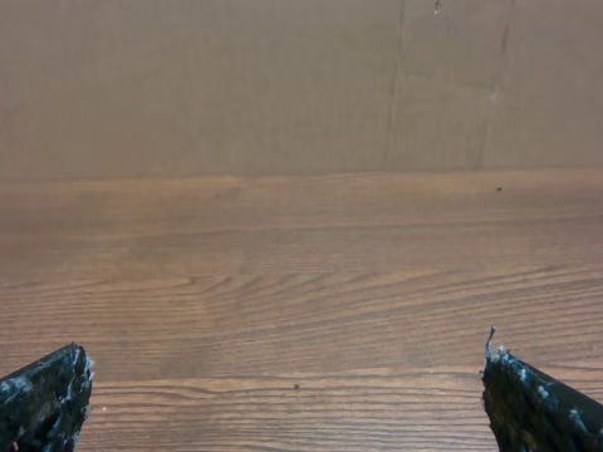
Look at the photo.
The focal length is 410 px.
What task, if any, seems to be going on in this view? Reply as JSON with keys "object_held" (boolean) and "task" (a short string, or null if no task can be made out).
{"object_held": false, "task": null}

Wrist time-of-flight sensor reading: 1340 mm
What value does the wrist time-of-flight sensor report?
1340 mm

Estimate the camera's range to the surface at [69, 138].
22.9 in.

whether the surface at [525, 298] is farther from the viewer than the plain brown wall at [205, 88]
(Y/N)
N.

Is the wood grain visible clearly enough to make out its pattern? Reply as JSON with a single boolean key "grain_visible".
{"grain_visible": true}

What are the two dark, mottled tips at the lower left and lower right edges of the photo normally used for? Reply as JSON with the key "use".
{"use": "gripping and holding objects"}

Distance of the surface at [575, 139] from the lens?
24.5 in.

